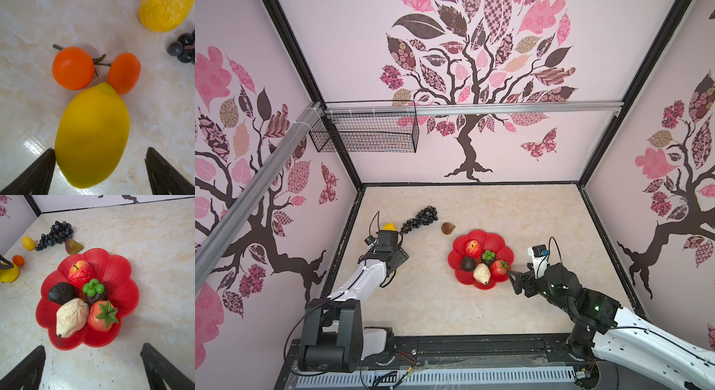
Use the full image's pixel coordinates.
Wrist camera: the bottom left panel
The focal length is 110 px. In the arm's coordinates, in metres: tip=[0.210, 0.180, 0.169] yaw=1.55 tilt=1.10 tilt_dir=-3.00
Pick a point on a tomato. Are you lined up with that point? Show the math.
Tomato: at (102, 316)
Going straight down, the gripper lands at: (117, 362)
Gap right in the image ≈ -0.011 m
Gap up in the image ≈ 0.062 m
Image right, in the arm's axes = (cos(yaw), sin(yaw)) = (cos(1.55), sin(1.55)) = (0.021, 1.000)
Image up, in the arm's axes = (-sin(yaw), cos(yaw)) = (-1.000, 0.021)
Move = gap right × image right + gap up × image up = -0.011 × (0.021, 1.000) + 0.062 × (-1.000, 0.021) = (-0.062, -0.010) m
New position = tip + move = (0.210, 0.180) + (-0.062, -0.010) = (0.148, 0.170) m
Length of the move = √((-0.062)² + (-0.010)²) = 0.063 m
Lined up (within 0.02 m)? 0.063 ≥ 0.02, so no
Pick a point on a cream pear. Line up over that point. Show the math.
Cream pear: at (71, 316)
Going straight down, the gripper lands at: (117, 362)
Gap right in the image ≈ -0.074 m
Gap up in the image ≈ 0.069 m
Image right, in the arm's axes = (cos(yaw), sin(yaw)) = (cos(1.55), sin(1.55)) = (0.021, 1.000)
Image up, in the arm's axes = (-sin(yaw), cos(yaw)) = (-1.000, 0.021)
Move = gap right × image right + gap up × image up = -0.074 × (0.021, 1.000) + 0.069 × (-1.000, 0.021) = (-0.071, -0.073) m
New position = tip + move = (0.210, 0.180) + (-0.071, -0.073) = (0.139, 0.107) m
Length of the move = √((-0.071)² + (-0.073)²) = 0.102 m
Lined up before the move (within 0.02 m)? 0.102 ≥ 0.02, so no
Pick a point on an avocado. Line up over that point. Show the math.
Avocado: at (62, 293)
Going straight down, the gripper lands at: (117, 362)
Gap right in the image ≈ -0.106 m
Gap up in the image ≈ 0.127 m
Image right, in the arm's axes = (cos(yaw), sin(yaw)) = (cos(1.55), sin(1.55)) = (0.021, 1.000)
Image up, in the arm's axes = (-sin(yaw), cos(yaw)) = (-1.000, 0.021)
Move = gap right × image right + gap up × image up = -0.106 × (0.021, 1.000) + 0.127 × (-1.000, 0.021) = (-0.129, -0.103) m
New position = tip + move = (0.210, 0.180) + (-0.129, -0.103) = (0.081, 0.077) m
Length of the move = √((-0.129)² + (-0.103)²) = 0.165 m
Lined up before the move (within 0.02 m)? 0.165 ≥ 0.02, so no
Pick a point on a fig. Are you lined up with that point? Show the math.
Fig: at (72, 246)
Going straight down, the gripper lands at: (117, 362)
Gap right in the image ≈ -0.114 m
Gap up in the image ≈ 0.323 m
Image right, in the arm's axes = (cos(yaw), sin(yaw)) = (cos(1.55), sin(1.55)) = (0.021, 1.000)
Image up, in the arm's axes = (-sin(yaw), cos(yaw)) = (-1.000, 0.021)
Move = gap right × image right + gap up × image up = -0.114 × (0.021, 1.000) + 0.323 × (-1.000, 0.021) = (-0.325, -0.107) m
New position = tip + move = (0.210, 0.180) + (-0.325, -0.107) = (-0.115, 0.073) m
Length of the move = √((-0.325)² + (-0.107)²) = 0.342 m
Lined up (within 0.02 m)? 0.342 ≥ 0.02, so no
